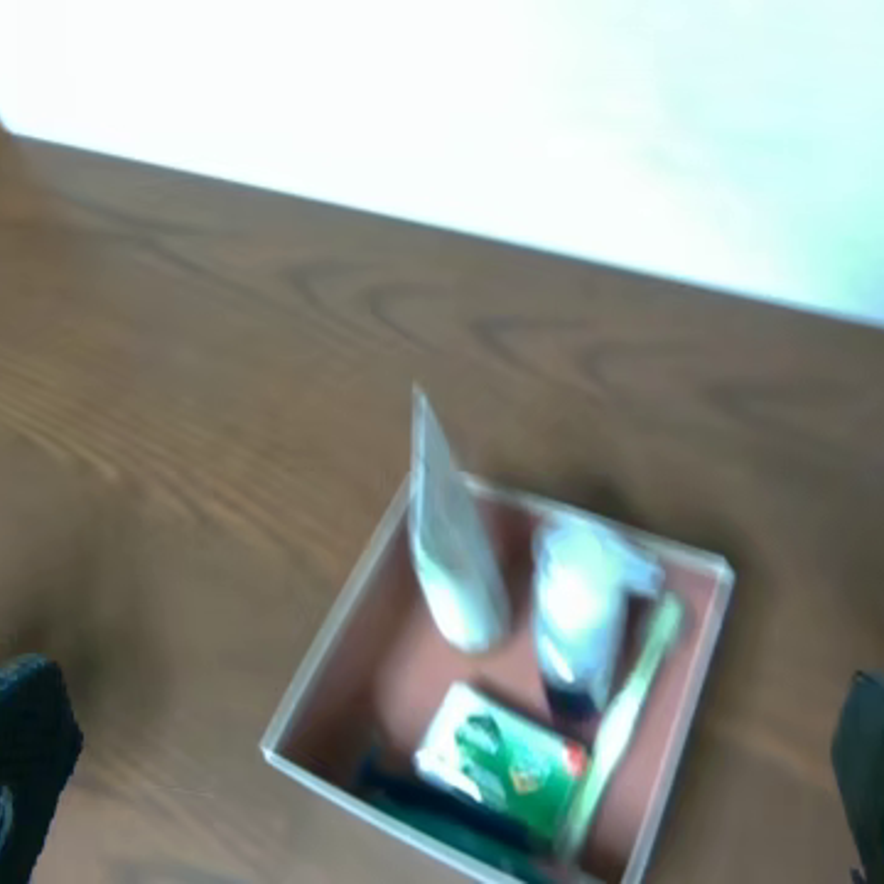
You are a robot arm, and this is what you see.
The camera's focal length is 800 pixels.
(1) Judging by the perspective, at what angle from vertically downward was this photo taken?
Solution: 36°
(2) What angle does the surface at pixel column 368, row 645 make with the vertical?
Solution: 1°
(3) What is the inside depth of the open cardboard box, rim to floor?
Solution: 90 mm
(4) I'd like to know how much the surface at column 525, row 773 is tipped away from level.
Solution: 2°
